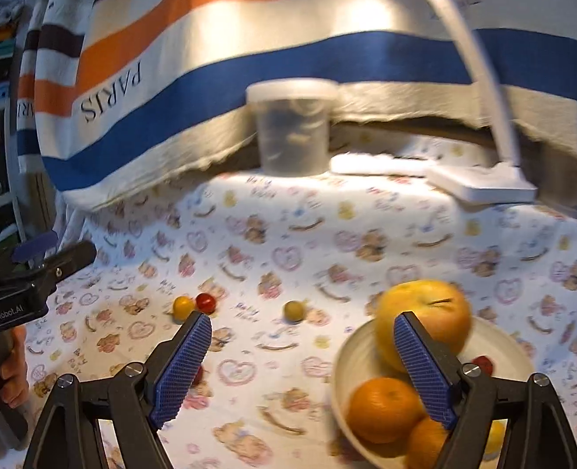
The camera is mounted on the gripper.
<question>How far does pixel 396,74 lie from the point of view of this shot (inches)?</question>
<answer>9.8</answer>
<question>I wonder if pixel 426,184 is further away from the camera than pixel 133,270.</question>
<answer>no</answer>
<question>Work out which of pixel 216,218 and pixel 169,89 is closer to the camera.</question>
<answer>pixel 169,89</answer>
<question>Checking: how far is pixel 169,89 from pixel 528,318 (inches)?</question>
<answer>19.3</answer>
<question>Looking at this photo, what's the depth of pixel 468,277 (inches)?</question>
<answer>9.5</answer>
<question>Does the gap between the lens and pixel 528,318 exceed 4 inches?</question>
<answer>yes</answer>
